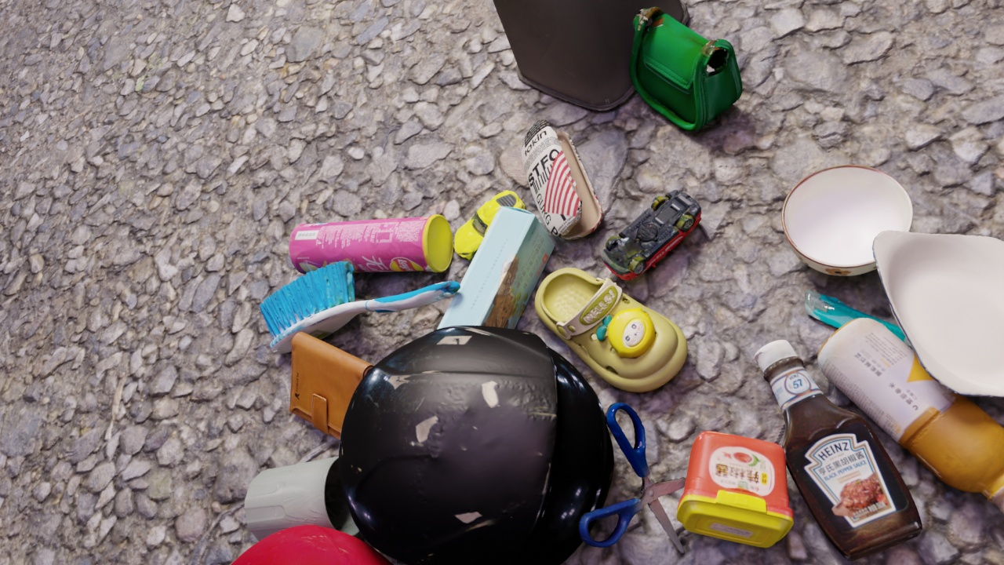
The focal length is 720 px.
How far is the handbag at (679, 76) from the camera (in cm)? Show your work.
Endpoints: (682, 23), (682, 129)
Actual size ≈ 12.3 cm
Size in the image = 129 - 23 = 106 px
Distance = focal length · actual size / size in the image = 720 · 12.3 / 106 = 83.5 cm
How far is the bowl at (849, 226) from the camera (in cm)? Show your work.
Endpoints: (781, 220), (912, 220)
Actual size ≈ 12.9 cm
Size in the image = 912 - 781 = 131 px
Distance = focal length · actual size / size in the image = 720 · 12.9 / 131 = 70.9 cm
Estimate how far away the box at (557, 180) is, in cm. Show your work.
Endpoints: (533, 125), (582, 237)
Actual size ≈ 15.0 cm
Size in the image = √((582 - 533)² + (237 - 125)²) = 122 px
Distance = focal length · actual size / size in the image = 720 · 15.0 / 122 = 88.5 cm
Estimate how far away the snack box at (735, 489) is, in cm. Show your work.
Endpoints: (676, 512), (793, 513)
Actual size ≈ 10.4 cm
Size in the image = √((793 - 676)² + (513 - 512)²) = 117 px
Distance = focal length · actual size / size in the image = 720 · 10.4 / 117 = 64.0 cm
